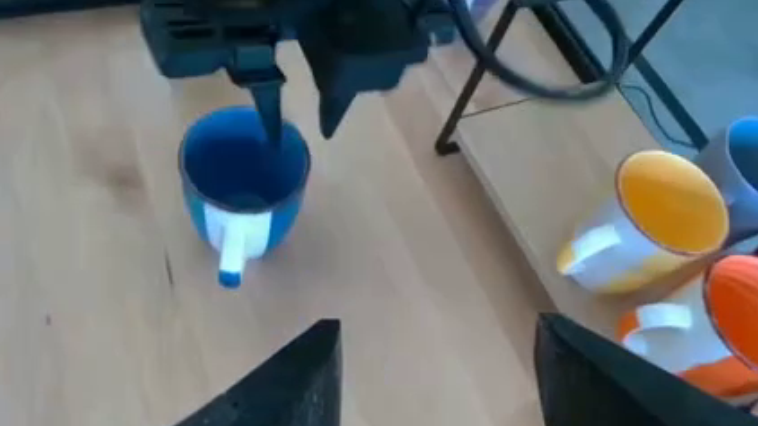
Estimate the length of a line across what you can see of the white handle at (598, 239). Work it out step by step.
Physical size ≈ 3.6 cm
Endpoints: (571, 259), (615, 228)
Apparent size = √((615 − 571)² + (259 − 228)²) = 54 px
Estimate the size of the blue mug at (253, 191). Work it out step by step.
Physical size ≈ 10.0 cm
Endpoints: (218, 112), (277, 245)
Apparent size = √((277 − 218)² + (245 − 112)²) = 145 px
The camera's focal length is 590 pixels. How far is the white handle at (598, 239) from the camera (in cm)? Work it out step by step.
Distance from the camera = focal length × physical size ÷ apparent size = 590 × 3.6 ÷ 54 = 39.3 cm
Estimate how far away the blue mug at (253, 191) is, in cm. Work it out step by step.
Distance from the camera = focal length × physical size ÷ apparent size = 590 × 10.0 ÷ 145 = 40.7 cm
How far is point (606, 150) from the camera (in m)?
0.553
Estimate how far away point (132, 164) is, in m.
0.482
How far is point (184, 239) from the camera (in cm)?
46.3
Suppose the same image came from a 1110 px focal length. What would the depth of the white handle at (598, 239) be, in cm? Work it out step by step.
Distance from the camera = focal length × physical size ÷ apparent size = 1110 × 3.6 ÷ 54 = 74.0 cm
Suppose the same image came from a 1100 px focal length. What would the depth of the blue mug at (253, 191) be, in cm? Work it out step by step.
Distance from the camera = focal length × physical size ÷ apparent size = 1100 × 10.0 ÷ 145 = 75.9 cm
